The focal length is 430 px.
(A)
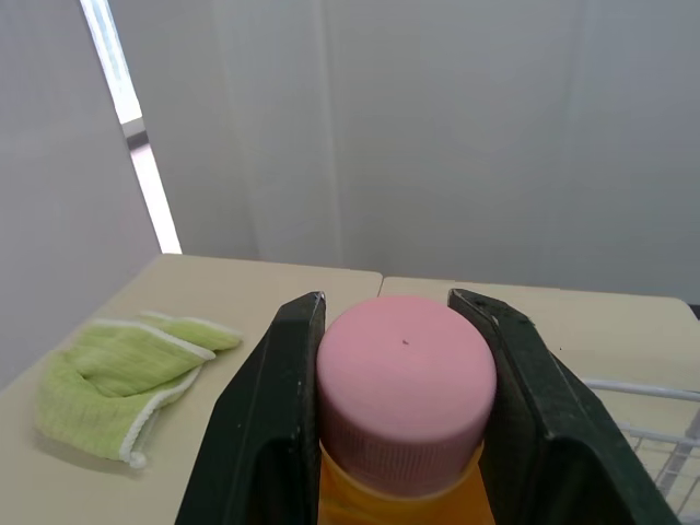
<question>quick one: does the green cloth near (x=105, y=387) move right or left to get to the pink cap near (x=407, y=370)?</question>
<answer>Right.</answer>
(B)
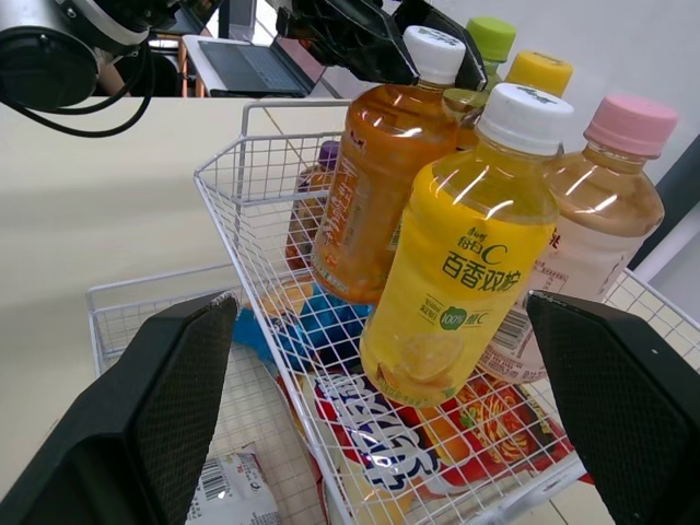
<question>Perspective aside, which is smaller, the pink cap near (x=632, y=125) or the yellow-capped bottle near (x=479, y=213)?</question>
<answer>The pink cap.</answer>
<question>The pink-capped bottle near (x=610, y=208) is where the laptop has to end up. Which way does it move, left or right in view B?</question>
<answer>Right.</answer>
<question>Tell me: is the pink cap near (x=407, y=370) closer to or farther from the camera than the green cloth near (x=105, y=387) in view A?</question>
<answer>Closer.</answer>
